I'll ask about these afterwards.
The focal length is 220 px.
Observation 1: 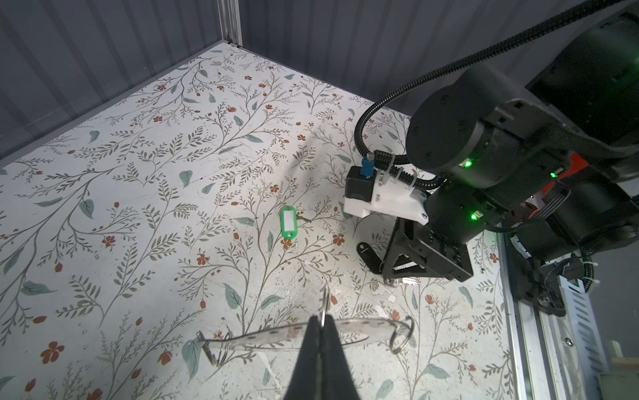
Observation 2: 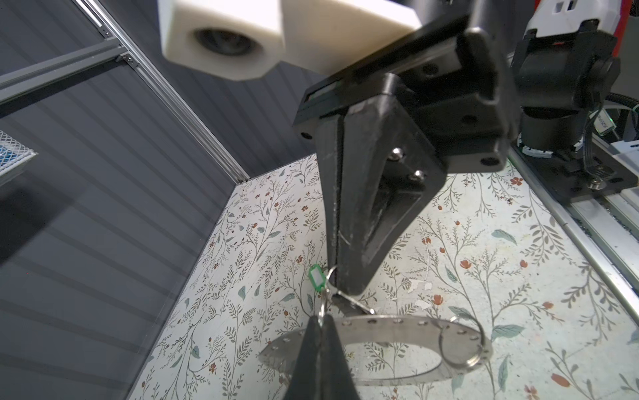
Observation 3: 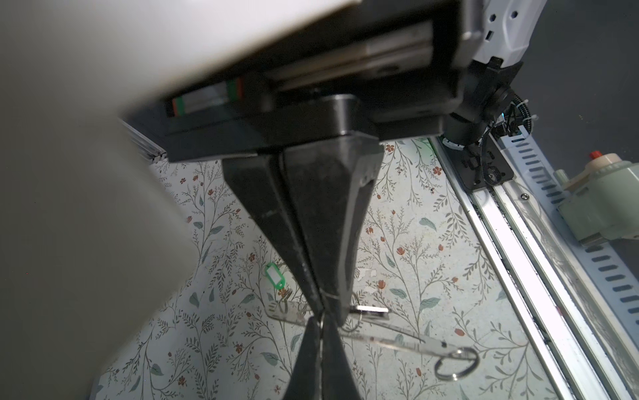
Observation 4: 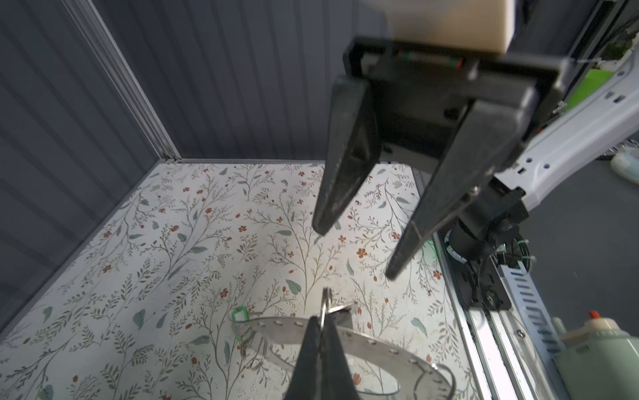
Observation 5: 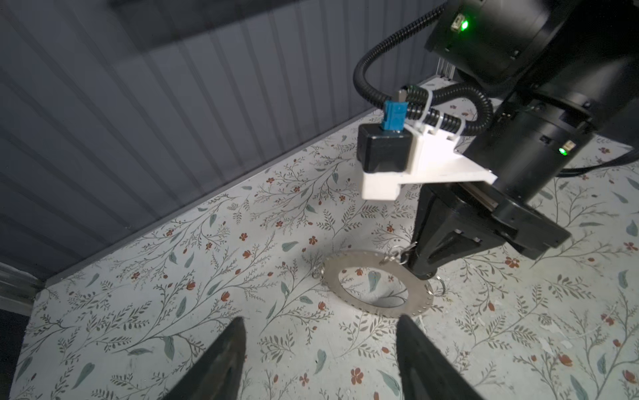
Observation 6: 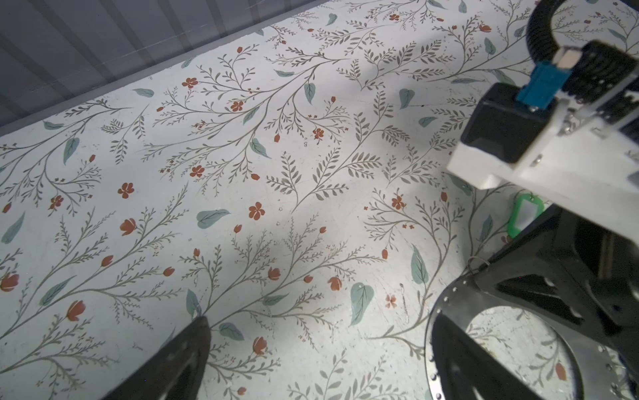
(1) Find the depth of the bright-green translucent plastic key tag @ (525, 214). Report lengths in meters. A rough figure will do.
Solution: 0.21 m
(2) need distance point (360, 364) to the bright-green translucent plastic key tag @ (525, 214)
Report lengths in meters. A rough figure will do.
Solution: 0.20 m
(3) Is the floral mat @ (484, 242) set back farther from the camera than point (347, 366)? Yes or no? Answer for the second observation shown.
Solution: yes
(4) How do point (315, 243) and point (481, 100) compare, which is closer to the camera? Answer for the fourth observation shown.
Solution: point (481, 100)
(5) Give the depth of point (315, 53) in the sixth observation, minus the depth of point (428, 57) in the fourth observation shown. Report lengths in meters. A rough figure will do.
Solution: 0.20 m
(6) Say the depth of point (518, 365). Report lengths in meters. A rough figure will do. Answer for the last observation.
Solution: 0.18 m
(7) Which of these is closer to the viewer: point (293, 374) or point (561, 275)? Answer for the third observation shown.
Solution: point (293, 374)
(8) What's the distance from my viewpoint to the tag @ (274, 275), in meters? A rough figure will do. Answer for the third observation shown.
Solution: 0.40 m
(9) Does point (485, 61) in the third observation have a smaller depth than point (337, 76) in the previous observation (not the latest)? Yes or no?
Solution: yes
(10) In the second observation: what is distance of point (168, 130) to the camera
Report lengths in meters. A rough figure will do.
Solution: 0.66 m
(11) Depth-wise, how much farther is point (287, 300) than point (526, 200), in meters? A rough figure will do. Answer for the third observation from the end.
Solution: 0.09 m
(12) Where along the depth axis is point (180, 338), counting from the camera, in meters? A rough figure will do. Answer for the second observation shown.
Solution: 0.45 m
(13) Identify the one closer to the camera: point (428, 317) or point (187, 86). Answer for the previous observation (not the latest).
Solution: point (428, 317)
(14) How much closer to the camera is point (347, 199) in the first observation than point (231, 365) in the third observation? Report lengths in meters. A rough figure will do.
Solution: 0.10 m
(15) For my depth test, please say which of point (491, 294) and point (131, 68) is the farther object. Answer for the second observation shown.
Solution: point (131, 68)
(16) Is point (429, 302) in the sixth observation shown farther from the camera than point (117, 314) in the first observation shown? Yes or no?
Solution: no
